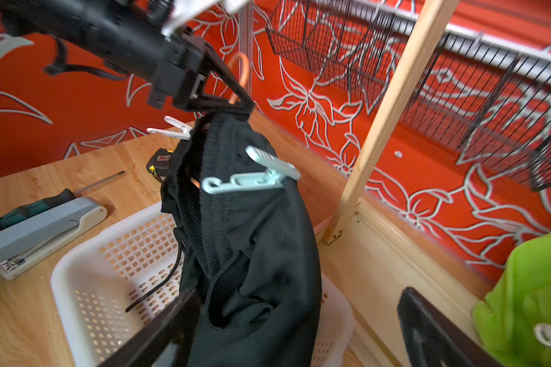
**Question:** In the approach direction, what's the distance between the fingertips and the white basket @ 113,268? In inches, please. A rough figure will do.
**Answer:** Something like 7 in.

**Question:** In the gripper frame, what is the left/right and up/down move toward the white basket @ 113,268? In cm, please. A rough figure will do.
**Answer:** The sideways and vertical offset from the gripper's axis to the white basket @ 113,268 is 30 cm to the left and 18 cm down.

